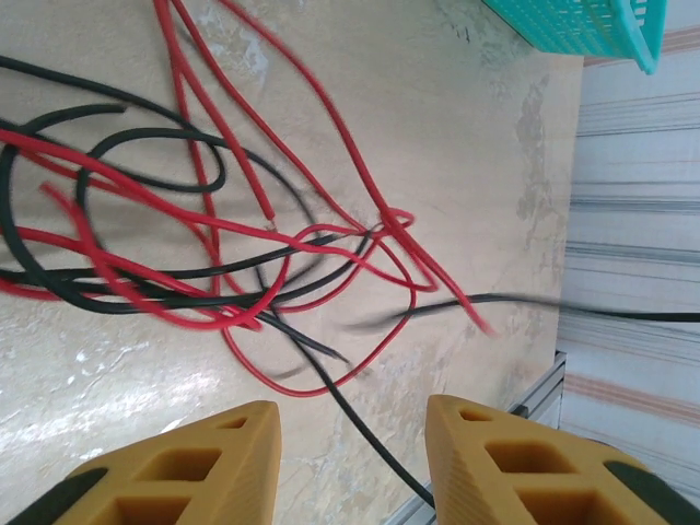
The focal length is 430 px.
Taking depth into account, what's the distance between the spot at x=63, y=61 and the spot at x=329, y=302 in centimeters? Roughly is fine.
16cm
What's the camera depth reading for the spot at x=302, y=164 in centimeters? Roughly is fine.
22cm
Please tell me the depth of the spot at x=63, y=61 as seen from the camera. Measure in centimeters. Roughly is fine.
14cm
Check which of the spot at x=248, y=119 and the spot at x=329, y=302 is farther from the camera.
The spot at x=329, y=302
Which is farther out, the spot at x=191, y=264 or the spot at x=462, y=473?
The spot at x=191, y=264
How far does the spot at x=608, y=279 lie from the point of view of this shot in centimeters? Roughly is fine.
66cm
